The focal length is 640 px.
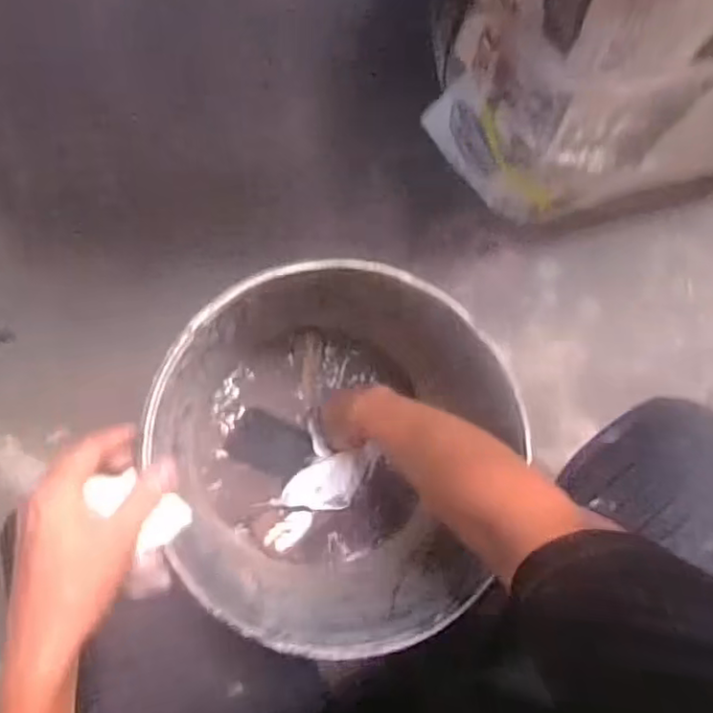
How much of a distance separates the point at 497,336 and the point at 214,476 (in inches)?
17.16

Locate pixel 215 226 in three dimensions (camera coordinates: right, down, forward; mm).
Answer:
(-202, -186, 913)

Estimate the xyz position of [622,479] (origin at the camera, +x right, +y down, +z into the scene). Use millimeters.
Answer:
(228, 106, 548)

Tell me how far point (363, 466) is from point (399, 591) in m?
0.18

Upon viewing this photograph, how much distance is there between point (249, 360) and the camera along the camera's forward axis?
70.0 centimetres

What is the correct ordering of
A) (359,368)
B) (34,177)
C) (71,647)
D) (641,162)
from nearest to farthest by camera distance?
(71,647), (641,162), (359,368), (34,177)

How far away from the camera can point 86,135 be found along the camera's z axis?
85.7 centimetres

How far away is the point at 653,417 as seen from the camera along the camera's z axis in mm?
564

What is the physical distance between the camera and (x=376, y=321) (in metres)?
0.73

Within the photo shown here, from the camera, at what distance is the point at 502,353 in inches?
35.21

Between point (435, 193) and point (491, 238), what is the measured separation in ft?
0.34

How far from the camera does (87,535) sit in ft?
1.33

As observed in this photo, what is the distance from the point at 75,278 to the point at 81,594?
1.848 ft

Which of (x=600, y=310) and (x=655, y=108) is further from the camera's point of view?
(x=600, y=310)

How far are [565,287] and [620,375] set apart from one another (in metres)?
0.15

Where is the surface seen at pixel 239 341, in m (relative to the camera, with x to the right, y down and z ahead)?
(-0.127, -0.016, 0.692)

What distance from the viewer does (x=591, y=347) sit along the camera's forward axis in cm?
89.7

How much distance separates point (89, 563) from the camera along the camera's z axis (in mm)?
399

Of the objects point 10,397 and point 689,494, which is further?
point 10,397

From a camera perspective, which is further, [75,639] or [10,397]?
[10,397]

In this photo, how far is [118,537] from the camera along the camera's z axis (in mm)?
415

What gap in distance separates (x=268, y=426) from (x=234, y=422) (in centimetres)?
4.1

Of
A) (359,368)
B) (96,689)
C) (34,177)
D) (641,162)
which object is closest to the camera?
(96,689)
